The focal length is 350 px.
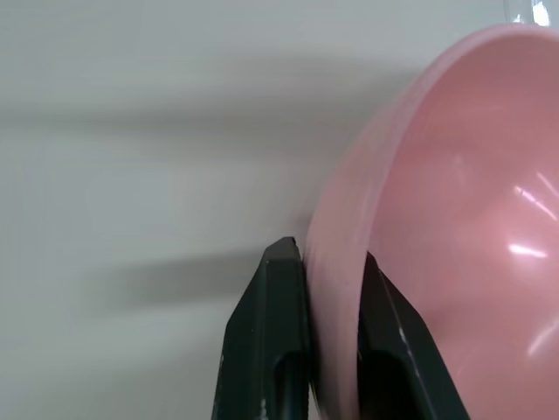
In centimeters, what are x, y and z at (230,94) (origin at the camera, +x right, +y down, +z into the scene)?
(-1.6, -4.2, 12.5)

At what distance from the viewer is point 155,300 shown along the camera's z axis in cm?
10.9

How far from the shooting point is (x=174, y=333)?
108 mm

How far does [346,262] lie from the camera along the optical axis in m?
0.061

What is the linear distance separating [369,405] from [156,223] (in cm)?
8.2

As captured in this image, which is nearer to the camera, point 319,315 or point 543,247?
point 319,315

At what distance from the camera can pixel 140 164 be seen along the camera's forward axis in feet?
0.369

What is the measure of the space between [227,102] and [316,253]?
0.076 metres

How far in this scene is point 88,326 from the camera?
10.2 centimetres

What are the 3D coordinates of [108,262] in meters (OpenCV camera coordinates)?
(-0.053, 0.017, 0.109)

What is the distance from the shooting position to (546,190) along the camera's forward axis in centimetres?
13.5

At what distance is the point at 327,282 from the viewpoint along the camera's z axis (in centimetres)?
6.5

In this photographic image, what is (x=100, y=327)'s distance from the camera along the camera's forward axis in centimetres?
10.3

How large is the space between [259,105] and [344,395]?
0.329 ft

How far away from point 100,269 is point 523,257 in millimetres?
161

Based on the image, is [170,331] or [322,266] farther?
[170,331]

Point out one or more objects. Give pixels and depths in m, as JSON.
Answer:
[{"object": "pink bowl", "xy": [454, 201], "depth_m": 0.131}]
